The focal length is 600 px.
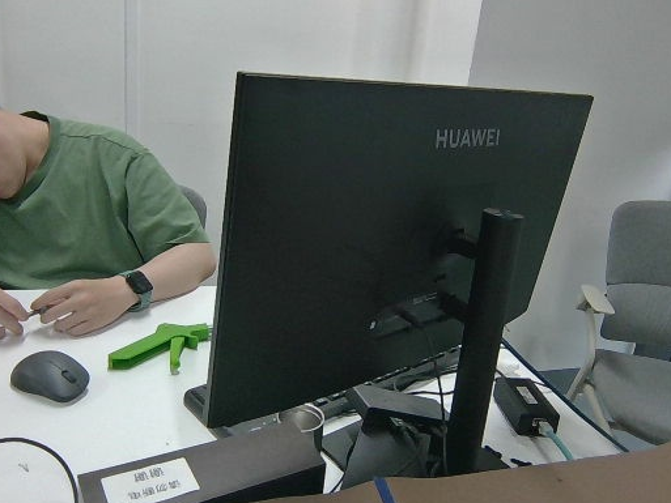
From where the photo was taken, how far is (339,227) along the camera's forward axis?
0.542 m

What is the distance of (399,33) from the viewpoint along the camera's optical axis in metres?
2.015

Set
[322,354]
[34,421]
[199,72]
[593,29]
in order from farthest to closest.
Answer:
[199,72] > [593,29] > [34,421] > [322,354]

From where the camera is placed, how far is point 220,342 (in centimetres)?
51.6

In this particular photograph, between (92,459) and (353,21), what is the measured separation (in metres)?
1.980

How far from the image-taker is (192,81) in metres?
2.193

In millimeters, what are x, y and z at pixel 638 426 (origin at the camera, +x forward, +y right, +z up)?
(1437, 725, -419)

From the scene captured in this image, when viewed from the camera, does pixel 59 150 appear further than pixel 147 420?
Yes

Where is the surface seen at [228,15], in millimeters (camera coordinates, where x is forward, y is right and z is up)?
(2152, -381, 843)

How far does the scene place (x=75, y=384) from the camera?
2.600 feet

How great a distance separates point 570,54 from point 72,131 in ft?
4.720

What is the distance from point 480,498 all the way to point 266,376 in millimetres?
221

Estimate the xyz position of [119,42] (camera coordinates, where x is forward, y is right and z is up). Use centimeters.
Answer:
(207.4, -73.8, 71.6)

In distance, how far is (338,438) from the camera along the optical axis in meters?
0.752

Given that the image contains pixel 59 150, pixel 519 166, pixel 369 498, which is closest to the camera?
pixel 369 498

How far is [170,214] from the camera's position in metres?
1.185

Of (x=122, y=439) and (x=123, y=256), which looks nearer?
(x=122, y=439)

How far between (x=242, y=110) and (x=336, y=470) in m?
0.454

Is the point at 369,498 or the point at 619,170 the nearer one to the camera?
the point at 369,498

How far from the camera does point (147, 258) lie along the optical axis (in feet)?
3.918

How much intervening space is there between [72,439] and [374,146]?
501 mm

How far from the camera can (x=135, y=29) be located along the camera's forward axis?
2071 mm

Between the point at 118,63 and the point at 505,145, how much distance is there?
179.5cm
